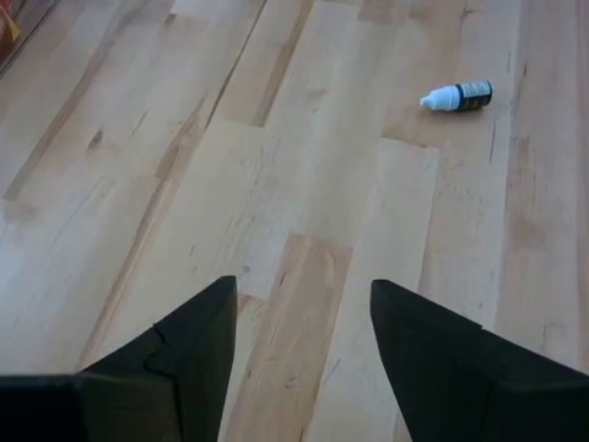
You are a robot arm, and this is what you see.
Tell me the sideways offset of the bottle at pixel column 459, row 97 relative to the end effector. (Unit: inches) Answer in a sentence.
The lateral offset of the bottle at pixel column 459, row 97 from the gripper fingertips is 5.0 inches to the right.

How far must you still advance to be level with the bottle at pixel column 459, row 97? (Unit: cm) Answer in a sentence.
Looking down the gripper's axis, the fingertips are behind the bottle at pixel column 459, row 97 by 20.3 centimetres.

